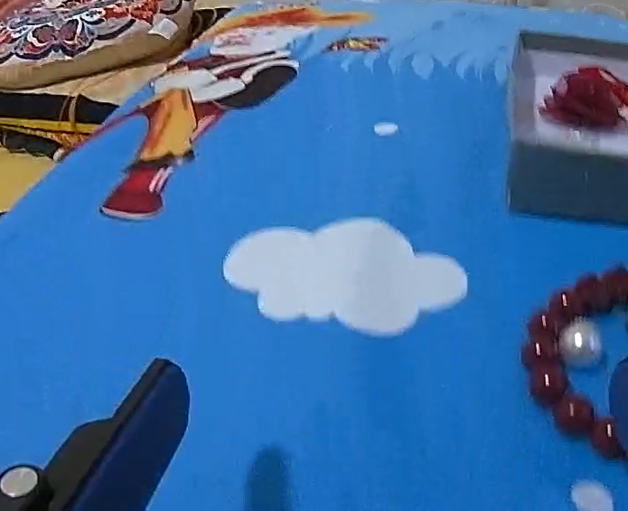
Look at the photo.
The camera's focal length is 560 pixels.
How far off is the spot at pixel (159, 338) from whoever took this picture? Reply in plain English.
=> From the viewpoint of this photo, the spot at pixel (159, 338) is 0.181m away.
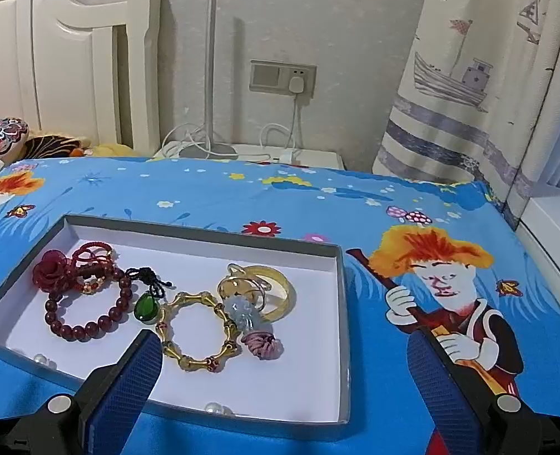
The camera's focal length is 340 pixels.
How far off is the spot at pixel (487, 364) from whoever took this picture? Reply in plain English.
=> From the viewpoint of this photo, the spot at pixel (487, 364) is 0.239m away.
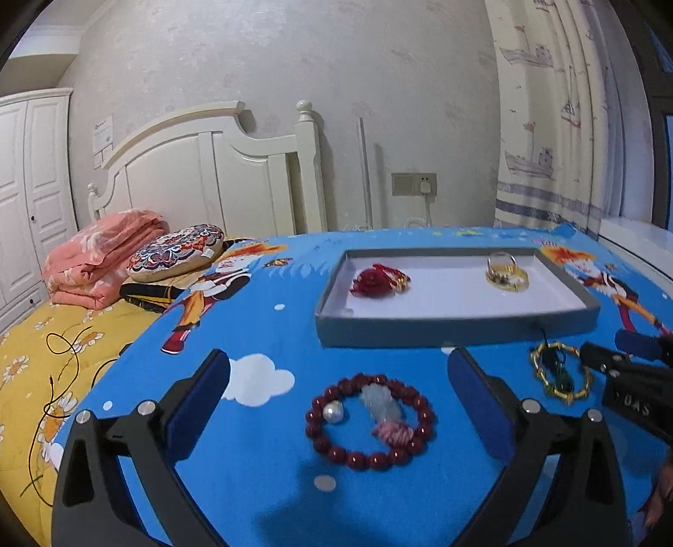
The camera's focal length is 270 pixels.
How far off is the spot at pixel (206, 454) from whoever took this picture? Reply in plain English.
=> From the viewpoint of this photo, the spot at pixel (206, 454) is 0.130m away.
